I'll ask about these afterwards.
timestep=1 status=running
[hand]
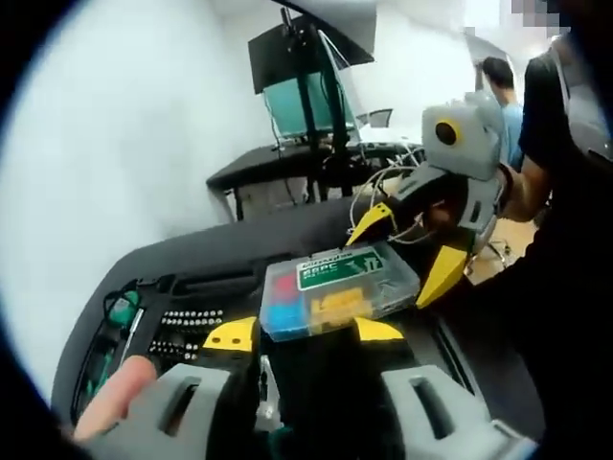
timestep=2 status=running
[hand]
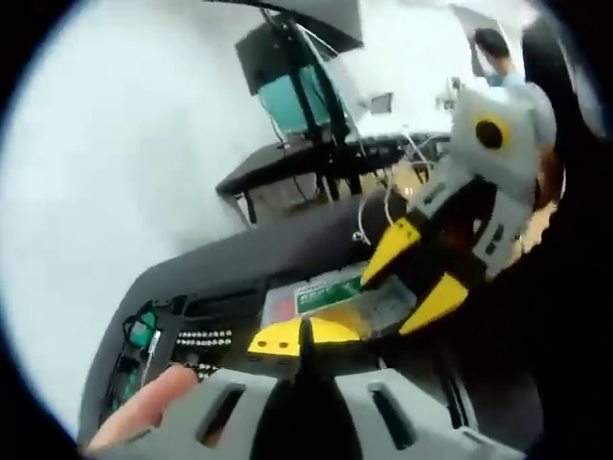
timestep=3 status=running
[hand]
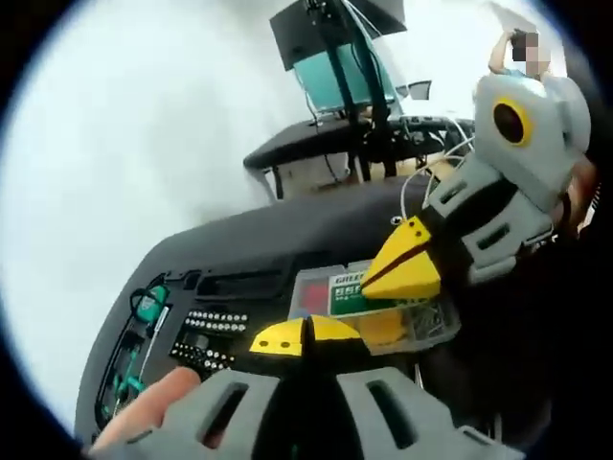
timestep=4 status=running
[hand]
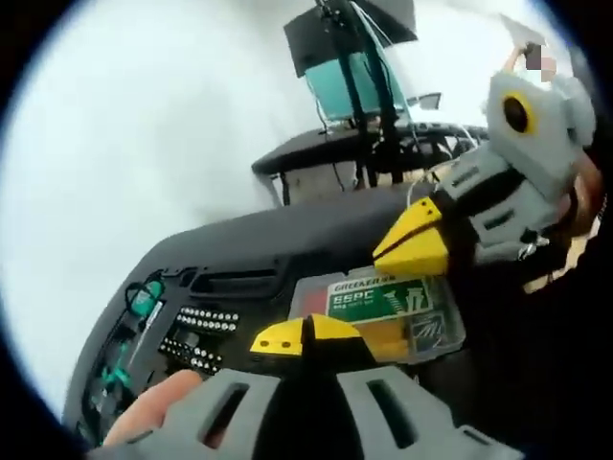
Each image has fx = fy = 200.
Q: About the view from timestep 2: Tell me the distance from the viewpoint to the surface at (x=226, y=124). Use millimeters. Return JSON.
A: {"result_mm": 1276}
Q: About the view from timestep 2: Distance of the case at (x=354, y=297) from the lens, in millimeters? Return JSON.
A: {"result_mm": 146}
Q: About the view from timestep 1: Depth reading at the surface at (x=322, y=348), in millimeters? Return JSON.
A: {"result_mm": 117}
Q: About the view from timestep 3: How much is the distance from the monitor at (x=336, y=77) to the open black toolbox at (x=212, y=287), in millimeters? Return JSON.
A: {"result_mm": 755}
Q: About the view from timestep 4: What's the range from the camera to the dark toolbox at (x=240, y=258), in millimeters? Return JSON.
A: {"result_mm": 212}
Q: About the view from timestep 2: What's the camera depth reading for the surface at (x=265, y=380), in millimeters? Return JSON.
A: {"result_mm": 51}
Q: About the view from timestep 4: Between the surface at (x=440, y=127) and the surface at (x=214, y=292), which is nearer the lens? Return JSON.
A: {"result": "surface at (x=214, y=292)"}
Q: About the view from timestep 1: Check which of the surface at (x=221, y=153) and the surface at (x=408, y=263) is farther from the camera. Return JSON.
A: {"result": "surface at (x=221, y=153)"}
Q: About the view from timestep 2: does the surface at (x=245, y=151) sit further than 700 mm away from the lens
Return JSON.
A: {"result": true}
